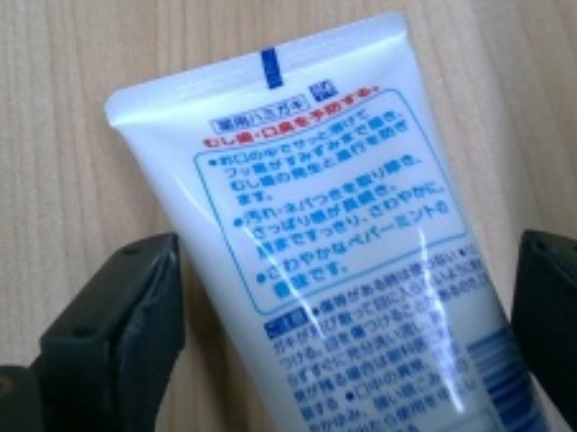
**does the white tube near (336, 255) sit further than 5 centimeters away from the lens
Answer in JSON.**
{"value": true}

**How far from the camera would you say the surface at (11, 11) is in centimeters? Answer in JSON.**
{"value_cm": 11}

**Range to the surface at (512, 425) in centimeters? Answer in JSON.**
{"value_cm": 8}

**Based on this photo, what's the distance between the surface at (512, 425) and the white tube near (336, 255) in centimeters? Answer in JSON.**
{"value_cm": 4}

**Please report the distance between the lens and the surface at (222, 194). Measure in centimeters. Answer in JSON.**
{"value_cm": 10}

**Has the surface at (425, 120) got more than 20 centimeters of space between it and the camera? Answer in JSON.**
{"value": false}

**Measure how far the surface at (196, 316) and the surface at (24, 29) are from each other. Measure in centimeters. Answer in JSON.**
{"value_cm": 7}

